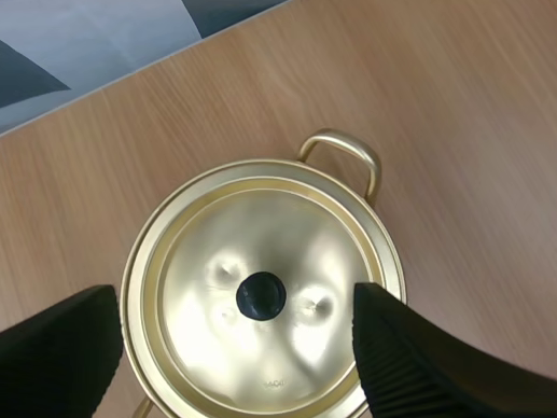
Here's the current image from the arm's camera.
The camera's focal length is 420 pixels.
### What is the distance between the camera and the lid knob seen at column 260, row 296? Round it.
Looks like 23 centimetres.

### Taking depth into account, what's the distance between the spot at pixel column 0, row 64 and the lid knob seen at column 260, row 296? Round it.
The distance is about 33 centimetres.

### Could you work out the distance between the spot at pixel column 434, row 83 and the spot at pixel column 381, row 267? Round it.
It comes to 18 centimetres.

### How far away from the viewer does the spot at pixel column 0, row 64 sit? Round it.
Around 37 centimetres.

